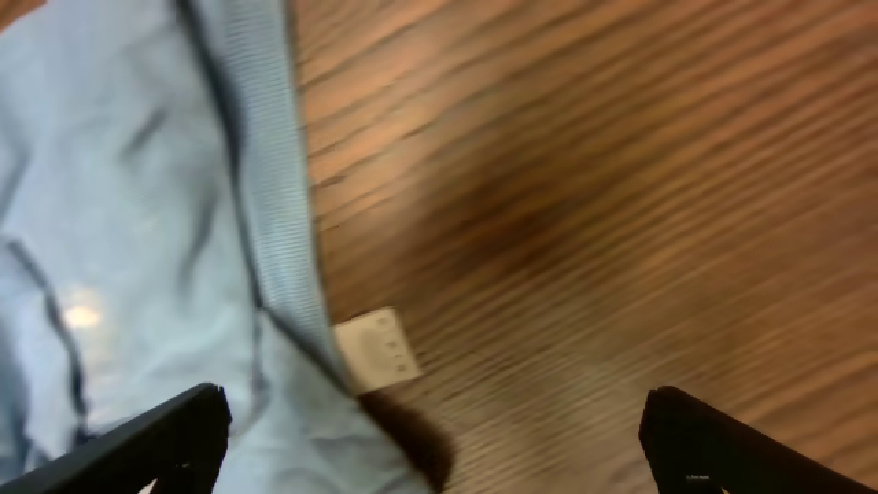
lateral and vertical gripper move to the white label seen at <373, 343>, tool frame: 2.1 cm left, 2.1 cm down
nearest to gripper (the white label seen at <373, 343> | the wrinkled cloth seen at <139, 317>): the white label
